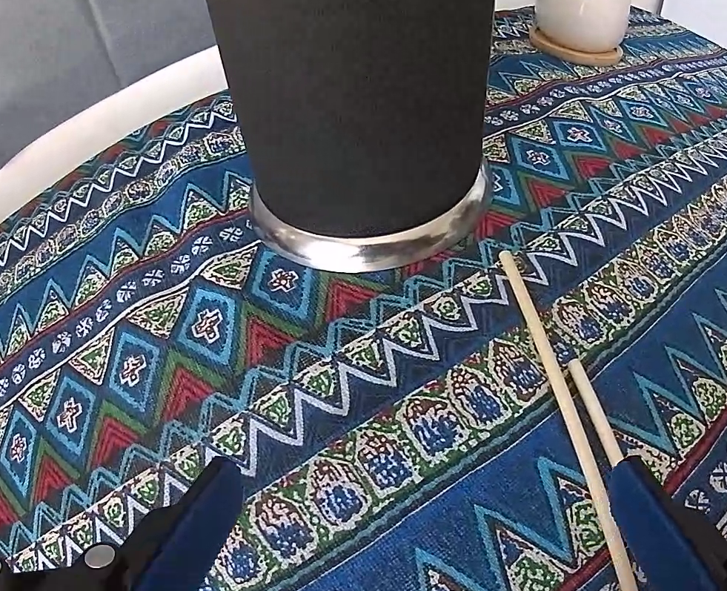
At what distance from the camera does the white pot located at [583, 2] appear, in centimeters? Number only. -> 26.4
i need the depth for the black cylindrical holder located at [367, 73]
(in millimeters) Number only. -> 128
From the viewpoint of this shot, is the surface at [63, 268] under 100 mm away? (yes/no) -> no
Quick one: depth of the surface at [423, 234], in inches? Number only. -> 7.3
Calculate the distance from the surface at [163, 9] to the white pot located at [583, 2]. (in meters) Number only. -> 0.341
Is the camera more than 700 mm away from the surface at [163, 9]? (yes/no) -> no
